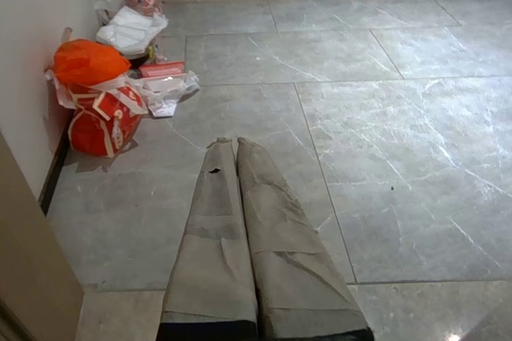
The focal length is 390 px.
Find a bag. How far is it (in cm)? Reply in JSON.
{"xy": [90, 65], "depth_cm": 102.0}
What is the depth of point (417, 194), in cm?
104.9
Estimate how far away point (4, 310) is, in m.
0.514
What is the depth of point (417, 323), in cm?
80.6
